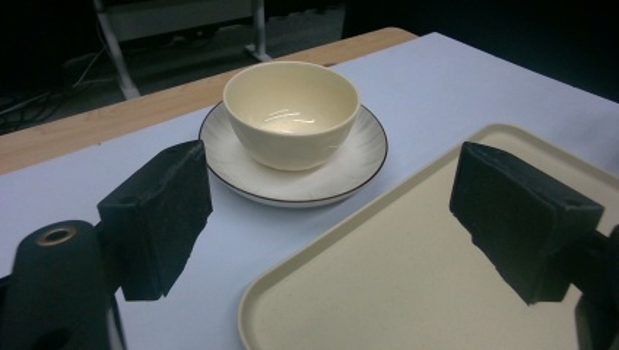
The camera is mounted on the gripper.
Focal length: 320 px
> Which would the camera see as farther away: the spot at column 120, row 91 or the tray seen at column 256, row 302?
the spot at column 120, row 91
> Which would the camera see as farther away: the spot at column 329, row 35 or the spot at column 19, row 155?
the spot at column 329, row 35
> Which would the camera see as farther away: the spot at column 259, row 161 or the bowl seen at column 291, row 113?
the bowl seen at column 291, row 113
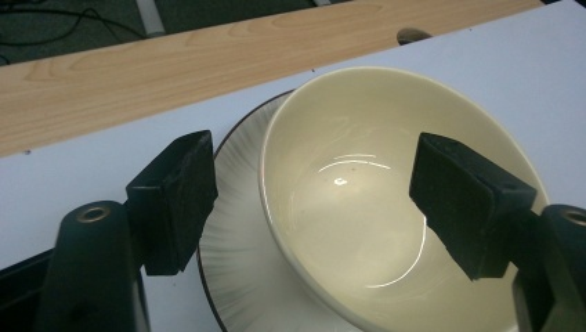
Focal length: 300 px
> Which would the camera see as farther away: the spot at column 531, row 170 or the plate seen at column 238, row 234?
the plate seen at column 238, row 234
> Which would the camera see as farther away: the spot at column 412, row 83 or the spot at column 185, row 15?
the spot at column 185, row 15
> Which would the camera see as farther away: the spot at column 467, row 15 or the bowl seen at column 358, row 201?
the spot at column 467, row 15
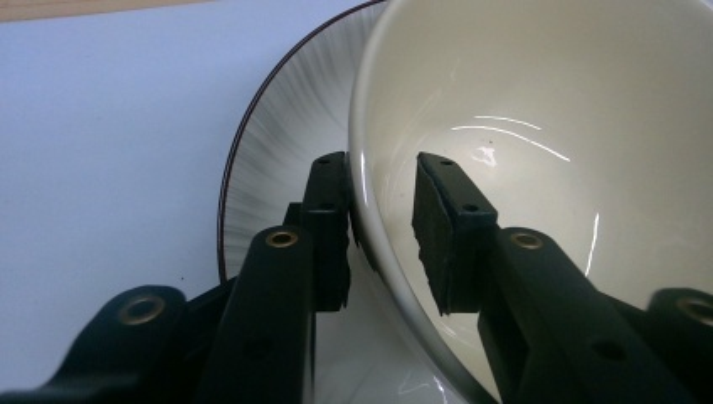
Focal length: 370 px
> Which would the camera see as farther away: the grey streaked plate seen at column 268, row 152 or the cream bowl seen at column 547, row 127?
the cream bowl
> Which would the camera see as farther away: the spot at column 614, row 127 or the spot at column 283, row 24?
the spot at column 283, row 24
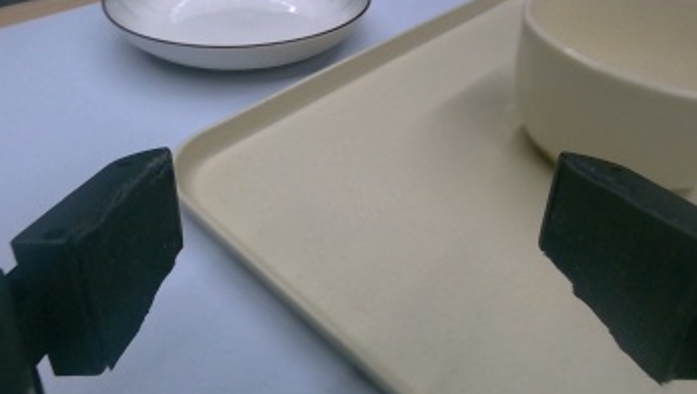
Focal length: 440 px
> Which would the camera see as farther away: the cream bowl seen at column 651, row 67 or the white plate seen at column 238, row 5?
the white plate
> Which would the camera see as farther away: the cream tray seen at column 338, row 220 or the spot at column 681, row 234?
the cream tray seen at column 338, row 220
